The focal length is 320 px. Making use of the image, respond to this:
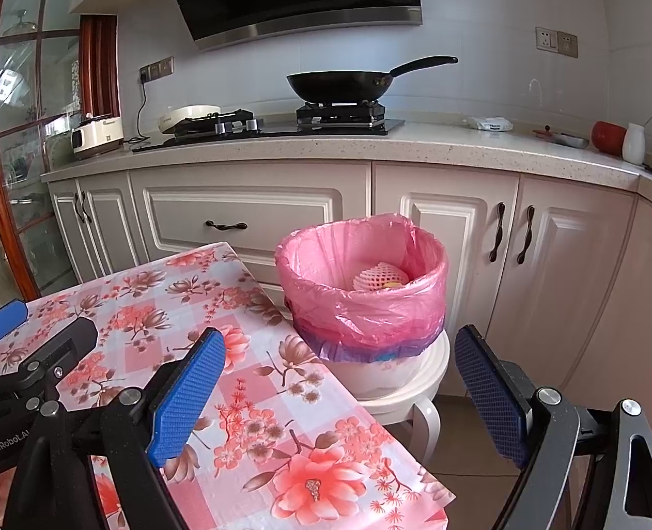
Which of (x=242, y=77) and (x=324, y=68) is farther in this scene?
(x=242, y=77)

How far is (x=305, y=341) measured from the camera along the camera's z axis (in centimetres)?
40.4

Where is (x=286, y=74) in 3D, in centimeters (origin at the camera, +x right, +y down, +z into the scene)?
(-15.9, -73.0, 106.7)

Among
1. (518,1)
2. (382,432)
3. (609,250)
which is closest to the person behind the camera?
(382,432)

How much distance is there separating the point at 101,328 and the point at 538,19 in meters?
1.46

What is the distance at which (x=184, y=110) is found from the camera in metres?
0.97

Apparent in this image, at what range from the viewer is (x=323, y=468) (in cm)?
23.8

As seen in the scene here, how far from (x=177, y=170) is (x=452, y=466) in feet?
3.59

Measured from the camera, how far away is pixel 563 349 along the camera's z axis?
0.64 meters

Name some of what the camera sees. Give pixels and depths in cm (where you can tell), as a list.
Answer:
- white stool (406, 397): 46.5 cm
- white foam net (381, 276)

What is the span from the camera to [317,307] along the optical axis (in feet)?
1.21

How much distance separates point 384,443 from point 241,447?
5.20 inches

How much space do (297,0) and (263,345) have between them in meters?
1.06

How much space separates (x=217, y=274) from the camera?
541mm

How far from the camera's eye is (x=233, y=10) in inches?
33.47

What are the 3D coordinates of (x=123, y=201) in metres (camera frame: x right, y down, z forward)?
(-0.665, -0.198, 0.877)

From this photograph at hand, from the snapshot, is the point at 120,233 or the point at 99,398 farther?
the point at 120,233

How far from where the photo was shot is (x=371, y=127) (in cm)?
71.9
